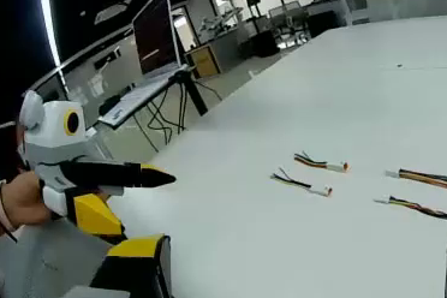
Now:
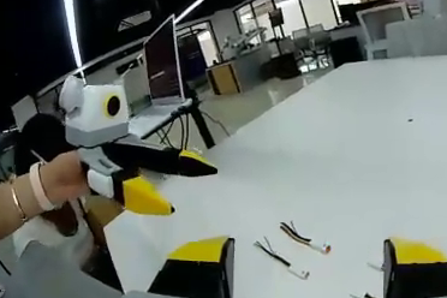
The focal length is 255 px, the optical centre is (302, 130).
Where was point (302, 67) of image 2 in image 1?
[280, 45]
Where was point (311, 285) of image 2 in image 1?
[333, 199]
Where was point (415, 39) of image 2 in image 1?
[394, 3]
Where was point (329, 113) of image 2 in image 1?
[321, 68]
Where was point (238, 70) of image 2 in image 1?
[217, 51]
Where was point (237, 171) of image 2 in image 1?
[237, 125]
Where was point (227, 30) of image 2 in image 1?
[203, 13]
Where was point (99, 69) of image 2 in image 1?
[78, 65]
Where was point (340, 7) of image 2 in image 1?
out of view
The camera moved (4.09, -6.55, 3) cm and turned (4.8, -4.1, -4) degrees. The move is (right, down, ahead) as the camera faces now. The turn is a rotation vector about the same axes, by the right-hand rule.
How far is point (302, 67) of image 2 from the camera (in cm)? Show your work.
Match in image 1: (280, 45)
Lens distortion: small
Without the rotation = (280, 45) rotated by (-4.8, 4.1, 4) degrees = (304, 68)
Parallax in x = 304 − 302 = 2 px, too small to triangulate
Depth ≈ 496.0 cm
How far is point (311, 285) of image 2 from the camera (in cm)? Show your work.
Match in image 1: (333, 199)
Lens distortion: too large to triangulate
Depth ≈ 24.6 cm
